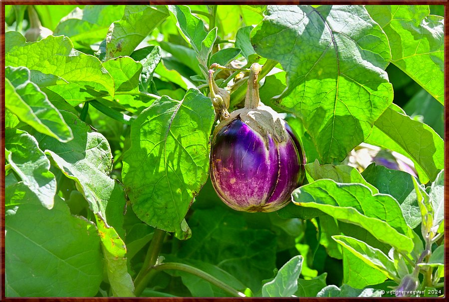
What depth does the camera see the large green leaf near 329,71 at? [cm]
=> 76.8
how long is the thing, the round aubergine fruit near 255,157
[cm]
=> 14.6
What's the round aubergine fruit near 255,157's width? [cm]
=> 9.4
